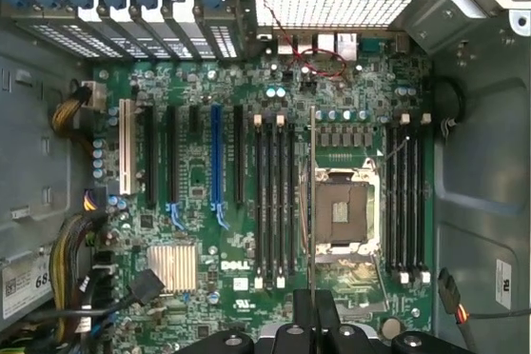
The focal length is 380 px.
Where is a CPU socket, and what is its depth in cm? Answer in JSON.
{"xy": [347, 193], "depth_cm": 36.3}
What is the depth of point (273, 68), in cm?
34.7
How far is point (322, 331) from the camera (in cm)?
11.5
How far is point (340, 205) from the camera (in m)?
0.36
